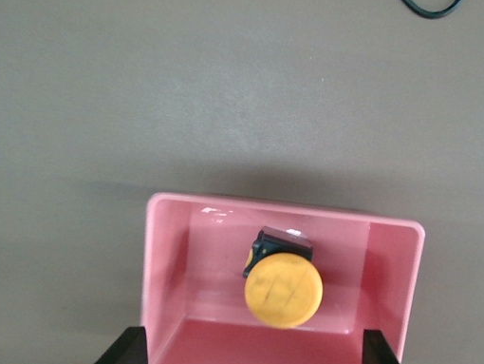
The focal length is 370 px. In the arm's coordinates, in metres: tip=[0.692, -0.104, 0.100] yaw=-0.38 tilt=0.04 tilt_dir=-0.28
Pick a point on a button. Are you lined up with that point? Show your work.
Button: at (282, 289)
Spot straight below the gripper: (258, 319)
Offset right in the image: about 0.012 m
Offset up in the image: about 0.016 m
Image right, in the arm's axes = (cos(yaw), sin(yaw)) = (cos(-0.38), sin(-0.38)) = (0.929, -0.371)
Image up, in the arm's axes = (-sin(yaw), cos(yaw)) = (0.371, 0.929)
Move = offset right * image right + offset up * image up = 0.012 * (0.929, -0.371) + 0.016 * (0.371, 0.929) = (0.017, 0.010) m
Target = tip + move = (0.692, -0.104) + (0.017, 0.010) = (0.709, -0.094) m
Length of the move = sqrt(0.017^2 + 0.010^2) = 0.01972 m
Lined up (within 0.02 m)? 0.01972 < 0.02, so yes
